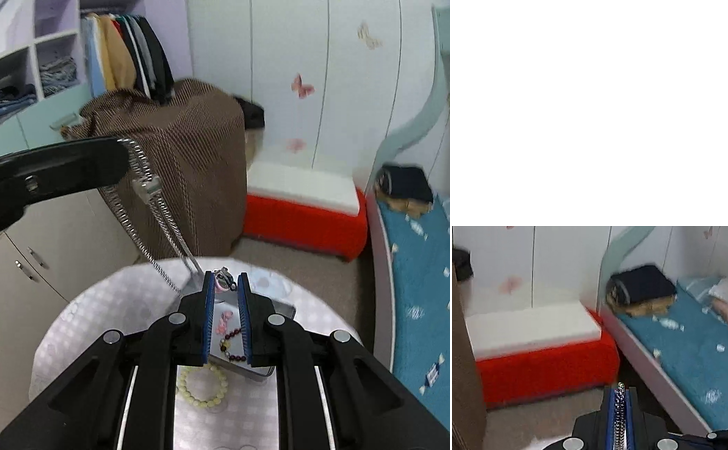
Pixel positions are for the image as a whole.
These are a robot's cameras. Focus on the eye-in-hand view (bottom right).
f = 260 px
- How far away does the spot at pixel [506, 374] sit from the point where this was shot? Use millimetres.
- 1106 mm or so.
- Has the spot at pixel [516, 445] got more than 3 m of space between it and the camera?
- nope
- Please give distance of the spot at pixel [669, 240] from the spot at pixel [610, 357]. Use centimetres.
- My estimate is 78.3 cm.
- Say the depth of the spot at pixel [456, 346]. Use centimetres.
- 77.9 cm.
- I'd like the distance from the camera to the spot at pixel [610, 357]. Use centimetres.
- I'd estimate 129.8 cm.
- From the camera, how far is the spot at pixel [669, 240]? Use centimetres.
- That's 142.1 cm.
